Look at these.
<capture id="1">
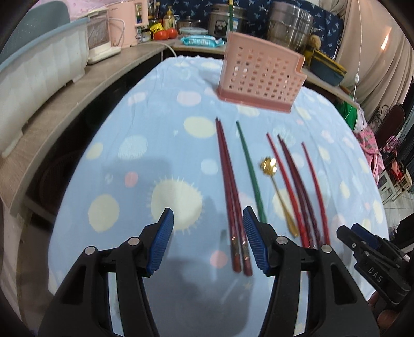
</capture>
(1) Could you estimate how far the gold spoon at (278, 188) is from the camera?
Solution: About 8.2 inches.
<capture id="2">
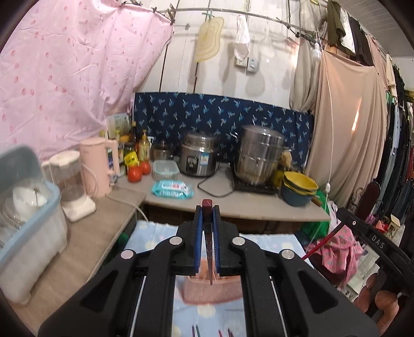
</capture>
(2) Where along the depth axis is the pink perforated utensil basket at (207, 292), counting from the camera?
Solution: About 11.2 inches.
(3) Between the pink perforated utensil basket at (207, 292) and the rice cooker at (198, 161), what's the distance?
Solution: About 29.0 inches.
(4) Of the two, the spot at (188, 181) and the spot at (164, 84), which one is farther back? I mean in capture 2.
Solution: The spot at (164, 84).
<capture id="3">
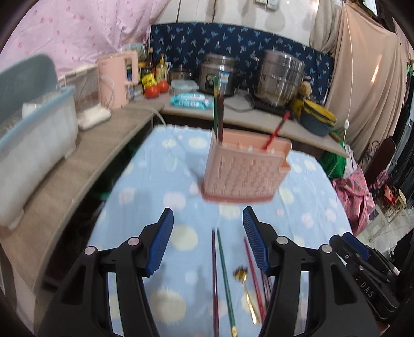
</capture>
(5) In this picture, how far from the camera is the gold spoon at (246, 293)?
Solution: About 8.3 inches.
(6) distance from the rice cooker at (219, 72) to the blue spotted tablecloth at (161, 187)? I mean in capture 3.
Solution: About 29.8 inches.
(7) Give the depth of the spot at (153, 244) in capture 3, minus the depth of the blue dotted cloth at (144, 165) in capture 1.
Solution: -5.0 inches.
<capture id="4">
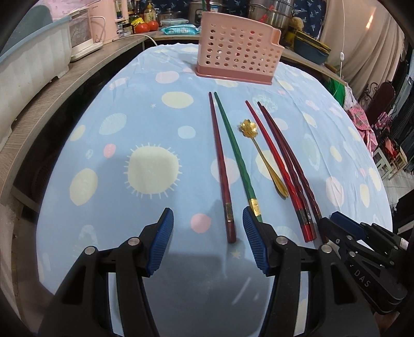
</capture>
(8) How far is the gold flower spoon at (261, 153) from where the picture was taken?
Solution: About 7.9 inches.
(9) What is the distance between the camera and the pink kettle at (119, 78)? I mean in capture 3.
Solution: About 20.1 inches.
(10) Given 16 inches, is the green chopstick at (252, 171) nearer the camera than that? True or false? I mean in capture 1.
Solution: True.
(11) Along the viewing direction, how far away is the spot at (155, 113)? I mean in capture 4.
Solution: About 8.7 inches.
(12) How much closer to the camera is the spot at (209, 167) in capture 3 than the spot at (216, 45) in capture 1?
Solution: 10.7 inches.
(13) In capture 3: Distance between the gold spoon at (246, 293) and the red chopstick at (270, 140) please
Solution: About 12.3 inches.
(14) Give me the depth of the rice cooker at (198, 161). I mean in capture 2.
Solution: About 37.1 inches.
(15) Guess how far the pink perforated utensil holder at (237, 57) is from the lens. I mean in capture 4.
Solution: About 10.4 inches.
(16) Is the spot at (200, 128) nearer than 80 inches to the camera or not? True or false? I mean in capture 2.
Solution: True.
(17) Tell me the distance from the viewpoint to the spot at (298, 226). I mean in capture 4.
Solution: About 6.0 inches.
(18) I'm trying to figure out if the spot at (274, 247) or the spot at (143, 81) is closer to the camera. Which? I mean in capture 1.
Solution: The spot at (274, 247).
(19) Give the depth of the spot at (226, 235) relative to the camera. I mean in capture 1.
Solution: About 6.5 inches.
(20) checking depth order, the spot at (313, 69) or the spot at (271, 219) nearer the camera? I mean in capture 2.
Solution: The spot at (271, 219).
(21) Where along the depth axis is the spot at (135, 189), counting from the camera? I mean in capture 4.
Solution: About 6.1 inches.
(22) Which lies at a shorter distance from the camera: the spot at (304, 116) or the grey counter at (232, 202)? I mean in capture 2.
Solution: The grey counter at (232, 202).
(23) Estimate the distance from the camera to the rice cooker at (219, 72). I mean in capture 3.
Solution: About 31.4 inches.
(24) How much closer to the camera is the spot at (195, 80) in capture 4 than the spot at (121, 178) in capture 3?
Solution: 3.0 inches.
